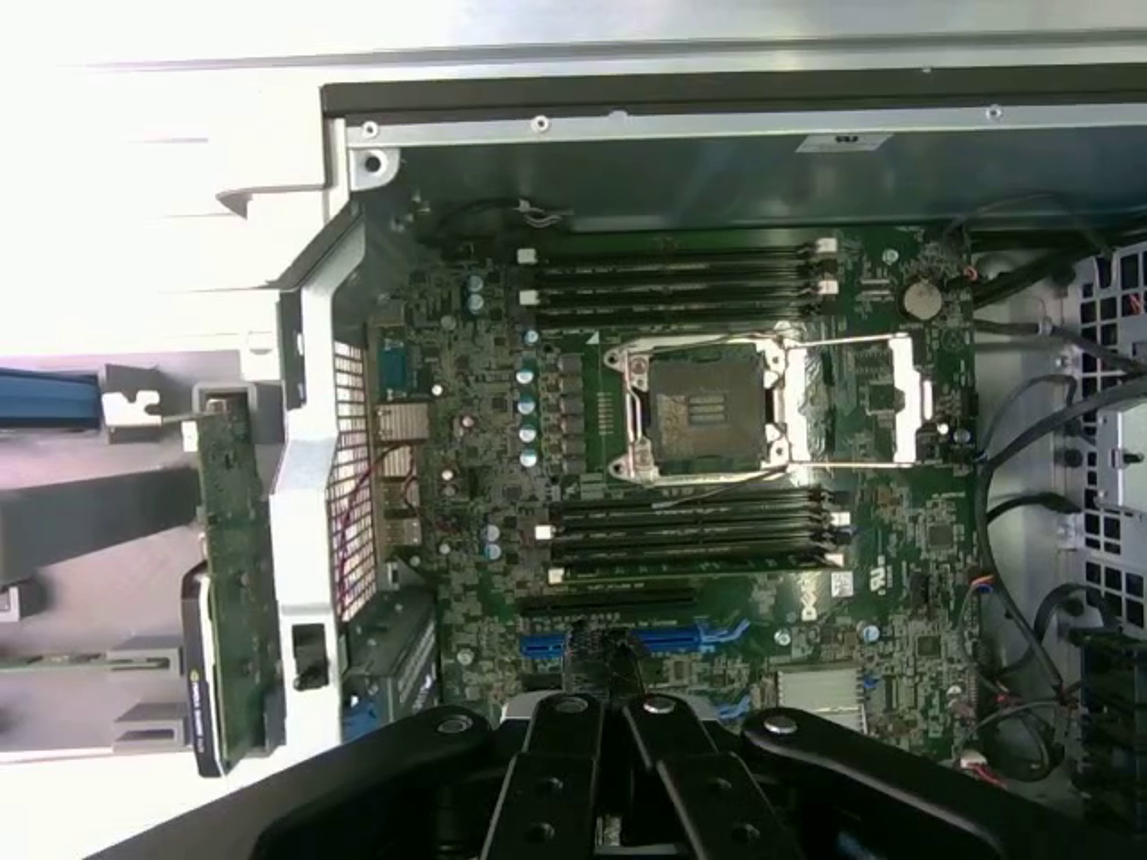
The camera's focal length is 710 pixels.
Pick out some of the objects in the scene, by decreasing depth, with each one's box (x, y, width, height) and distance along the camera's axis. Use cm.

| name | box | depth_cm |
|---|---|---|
| black cable | [987, 491, 94, 32] | 38.0 |
| black cable | [953, 699, 108, 82] | 36.4 |
| black cable | [989, 708, 76, 75] | 36.1 |
| blue plastic part | [520, 625, 183, 34] | 36.1 |
| green computer motherboard | [369, 228, 606, 530] | 35.9 |
| black cable | [998, 582, 120, 93] | 35.6 |
| black cable | [973, 319, 174, 55] | 35.2 |
| blue plastic part | [378, 340, 32, 54] | 34.6 |
| black cable | [432, 197, 133, 41] | 31.0 |
| black cable | [973, 376, 174, 319] | 29.8 |
| blue plastic part | [0, 369, 100, 59] | 28.5 |
| blue plastic part | [342, 699, 40, 43] | 24.0 |

